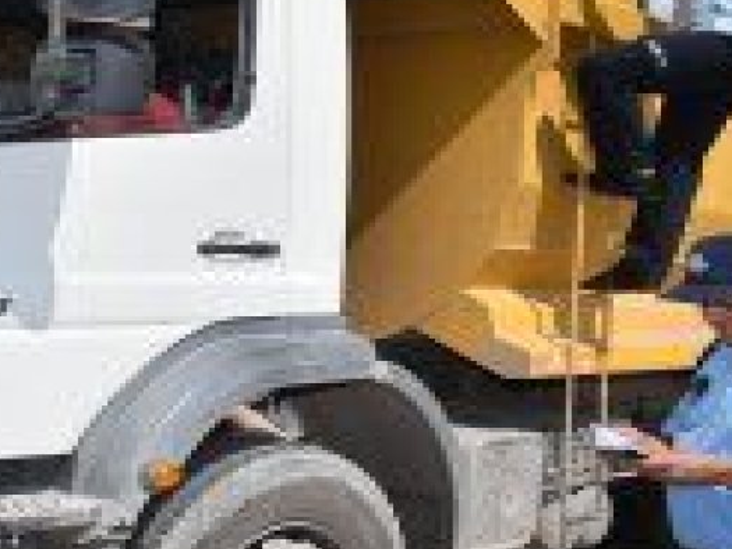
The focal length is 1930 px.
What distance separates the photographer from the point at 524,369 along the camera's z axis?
592 cm

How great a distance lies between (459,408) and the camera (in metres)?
5.95

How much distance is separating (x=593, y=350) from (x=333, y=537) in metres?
1.53

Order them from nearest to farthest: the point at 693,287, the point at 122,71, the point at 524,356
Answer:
the point at 693,287 < the point at 122,71 < the point at 524,356

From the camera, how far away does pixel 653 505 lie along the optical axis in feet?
26.5

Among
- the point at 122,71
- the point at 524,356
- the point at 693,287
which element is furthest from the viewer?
the point at 524,356

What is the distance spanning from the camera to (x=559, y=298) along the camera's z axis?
6281 mm

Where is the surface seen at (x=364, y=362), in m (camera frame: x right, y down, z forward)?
(0.00, 0.24, 5.31)

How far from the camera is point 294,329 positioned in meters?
5.17

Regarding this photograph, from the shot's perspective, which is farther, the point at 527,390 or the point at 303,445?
the point at 527,390

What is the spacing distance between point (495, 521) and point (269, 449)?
47.4 inches

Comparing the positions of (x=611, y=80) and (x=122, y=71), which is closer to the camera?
(x=122, y=71)

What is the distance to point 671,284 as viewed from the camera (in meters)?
6.57

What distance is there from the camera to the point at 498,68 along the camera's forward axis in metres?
5.99

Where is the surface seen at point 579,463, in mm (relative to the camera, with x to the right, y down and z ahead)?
(696, 616, 6329)

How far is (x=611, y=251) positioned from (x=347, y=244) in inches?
40.7

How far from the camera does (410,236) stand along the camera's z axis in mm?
6026

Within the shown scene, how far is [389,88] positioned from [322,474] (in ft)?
5.11

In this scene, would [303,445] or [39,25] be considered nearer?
[39,25]

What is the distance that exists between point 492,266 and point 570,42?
783 millimetres

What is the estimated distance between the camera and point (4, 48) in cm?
447

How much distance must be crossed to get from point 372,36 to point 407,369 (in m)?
1.11

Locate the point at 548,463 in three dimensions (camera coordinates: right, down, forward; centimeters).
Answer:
(58, 60, 617)
